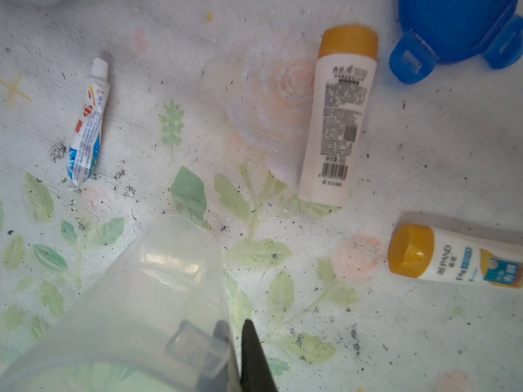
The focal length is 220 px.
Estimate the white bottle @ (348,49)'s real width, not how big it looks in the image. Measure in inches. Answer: Probably around 1.5 in.
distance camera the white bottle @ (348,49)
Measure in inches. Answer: Its depth is about 6.4 in.
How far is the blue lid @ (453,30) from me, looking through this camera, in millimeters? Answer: 173 mm, roughly.
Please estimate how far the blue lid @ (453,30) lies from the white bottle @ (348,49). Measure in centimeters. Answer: They're about 9.1 cm apart.
